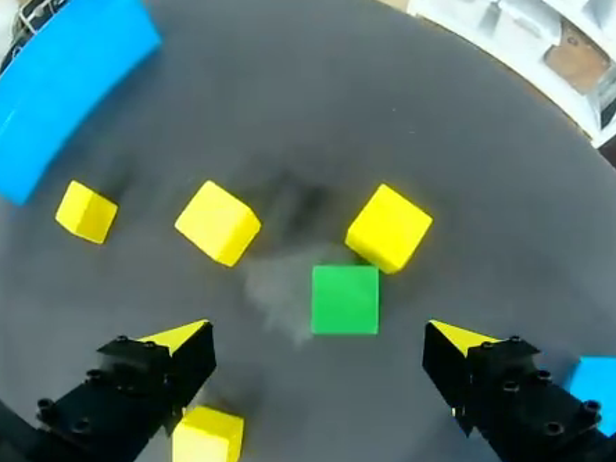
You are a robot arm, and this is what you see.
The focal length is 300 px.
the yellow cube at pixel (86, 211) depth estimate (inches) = 6
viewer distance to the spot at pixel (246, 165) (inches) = 7
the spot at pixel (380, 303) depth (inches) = 6
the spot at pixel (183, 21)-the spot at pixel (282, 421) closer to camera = spot at pixel (282, 421)
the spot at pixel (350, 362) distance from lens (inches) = 5
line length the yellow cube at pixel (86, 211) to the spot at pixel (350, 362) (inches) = 7
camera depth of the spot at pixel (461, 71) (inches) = 7
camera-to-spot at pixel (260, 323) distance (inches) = 6
